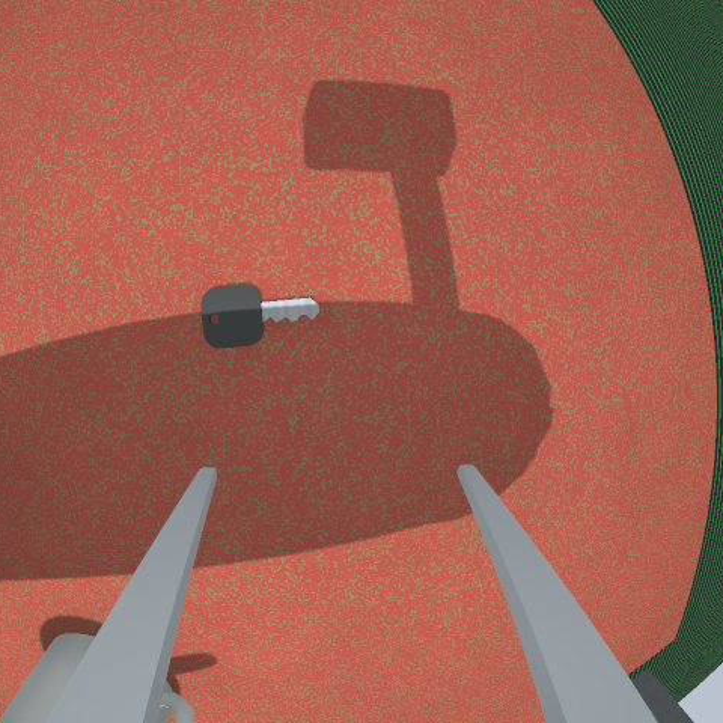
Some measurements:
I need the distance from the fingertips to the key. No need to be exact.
7 cm.
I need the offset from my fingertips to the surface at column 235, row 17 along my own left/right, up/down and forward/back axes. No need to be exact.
4 cm to the left / 18 cm up / 8 cm forward.
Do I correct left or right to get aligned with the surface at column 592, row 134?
Right.
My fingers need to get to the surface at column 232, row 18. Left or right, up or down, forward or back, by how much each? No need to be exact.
5 cm to the left / 18 cm up / 8 cm forward.
